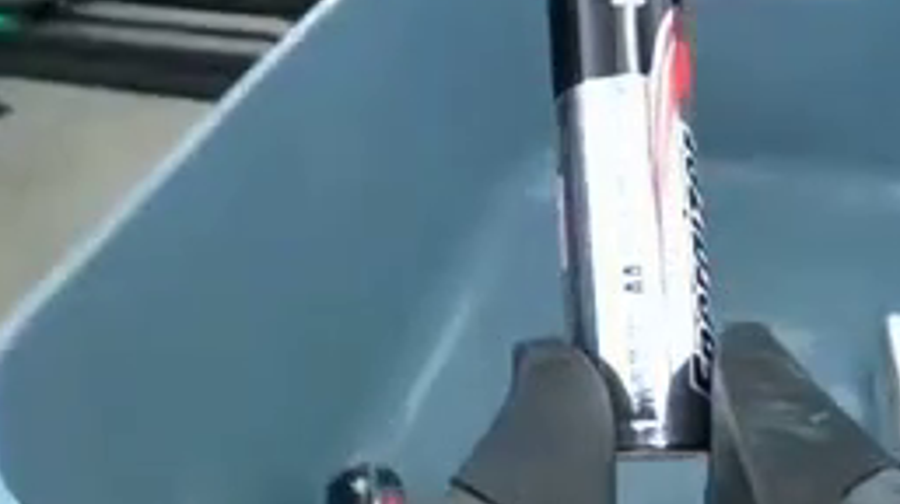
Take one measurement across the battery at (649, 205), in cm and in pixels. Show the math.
True span ≈ 1.3 cm
Edges: (562, 212), (698, 202)
Span in the image = √((698 - 562)² + (212 - 202)²) = 136 px
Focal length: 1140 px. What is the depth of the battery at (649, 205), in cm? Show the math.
Depth = focal length × true span / span in the image = 1140 × 1.3 / 136 = 10.9 cm
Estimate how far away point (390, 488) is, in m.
0.201
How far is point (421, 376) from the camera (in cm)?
24.2
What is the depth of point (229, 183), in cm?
18.3
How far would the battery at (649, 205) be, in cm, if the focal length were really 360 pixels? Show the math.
Depth = focal length × true span / span in the image = 360 × 1.3 / 136 = 3.4 cm
